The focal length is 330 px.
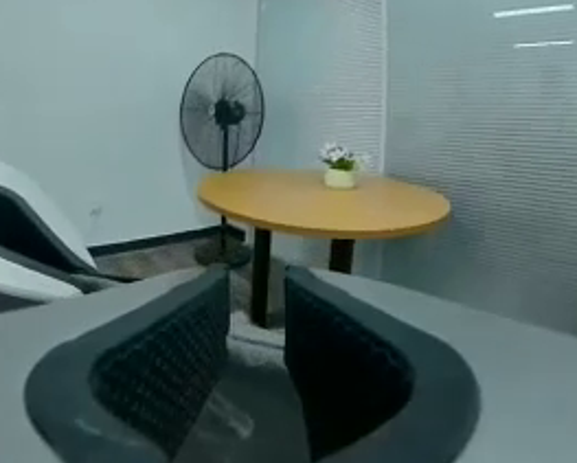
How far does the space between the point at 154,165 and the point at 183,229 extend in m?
0.584

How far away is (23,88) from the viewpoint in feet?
4.699

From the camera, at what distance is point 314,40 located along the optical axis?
1.849 meters

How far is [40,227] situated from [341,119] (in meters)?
1.902

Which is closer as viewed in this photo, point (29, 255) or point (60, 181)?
point (29, 255)

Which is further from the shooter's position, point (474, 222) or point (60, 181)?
point (60, 181)

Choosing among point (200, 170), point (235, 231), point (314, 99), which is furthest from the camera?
point (235, 231)

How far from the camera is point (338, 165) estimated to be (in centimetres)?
135.9

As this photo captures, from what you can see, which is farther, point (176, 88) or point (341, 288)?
point (176, 88)

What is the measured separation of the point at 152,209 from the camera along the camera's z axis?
91.42 inches

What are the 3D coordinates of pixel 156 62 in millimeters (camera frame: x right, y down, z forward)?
(-901, -1097, 1913)

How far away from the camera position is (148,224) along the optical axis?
2346mm

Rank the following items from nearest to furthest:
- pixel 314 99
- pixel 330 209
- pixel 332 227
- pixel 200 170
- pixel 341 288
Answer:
pixel 341 288, pixel 332 227, pixel 330 209, pixel 314 99, pixel 200 170

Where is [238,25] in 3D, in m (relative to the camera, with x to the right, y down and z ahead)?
(-0.388, -1.596, 2.221)

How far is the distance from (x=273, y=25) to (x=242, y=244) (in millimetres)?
1703

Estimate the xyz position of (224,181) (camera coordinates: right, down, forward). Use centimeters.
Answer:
(-26.7, -20.4, 137.7)

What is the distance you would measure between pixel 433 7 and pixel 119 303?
1.823m

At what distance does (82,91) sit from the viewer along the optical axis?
1.669 metres

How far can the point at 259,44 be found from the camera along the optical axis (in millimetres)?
2183

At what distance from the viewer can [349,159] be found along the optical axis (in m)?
1.332

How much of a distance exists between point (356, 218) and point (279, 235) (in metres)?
1.477

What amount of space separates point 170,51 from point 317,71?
3.430 ft

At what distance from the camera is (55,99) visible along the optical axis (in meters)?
1.584
